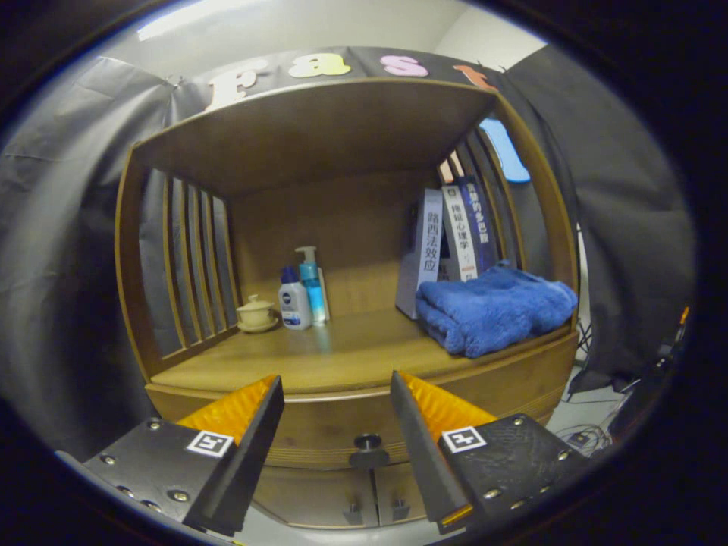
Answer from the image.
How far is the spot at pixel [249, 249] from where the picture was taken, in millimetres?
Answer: 539 millimetres
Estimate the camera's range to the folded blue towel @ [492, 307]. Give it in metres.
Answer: 0.214 metres
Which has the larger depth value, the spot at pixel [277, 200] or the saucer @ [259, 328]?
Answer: The spot at pixel [277, 200]
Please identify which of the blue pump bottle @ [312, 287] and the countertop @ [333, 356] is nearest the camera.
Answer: The countertop
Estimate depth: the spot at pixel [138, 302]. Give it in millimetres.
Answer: 220 millimetres
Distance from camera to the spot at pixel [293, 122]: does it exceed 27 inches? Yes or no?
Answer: No
